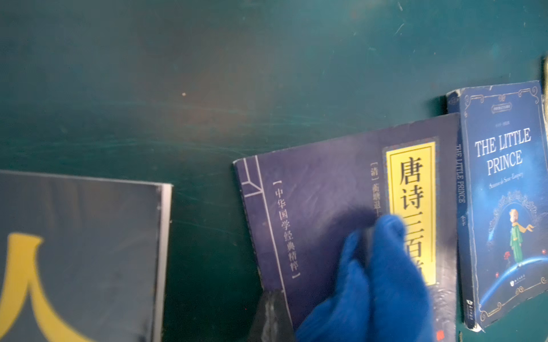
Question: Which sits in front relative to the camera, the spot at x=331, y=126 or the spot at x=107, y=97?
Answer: the spot at x=107, y=97

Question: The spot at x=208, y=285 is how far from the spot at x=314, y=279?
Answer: roughly 5.6 cm

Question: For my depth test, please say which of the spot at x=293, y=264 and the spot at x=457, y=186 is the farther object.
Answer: the spot at x=457, y=186

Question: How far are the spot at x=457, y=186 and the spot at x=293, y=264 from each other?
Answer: roughly 15.5 cm

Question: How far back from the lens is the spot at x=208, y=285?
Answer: roughly 8.8 cm

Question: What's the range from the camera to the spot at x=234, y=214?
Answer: roughly 9.1 cm

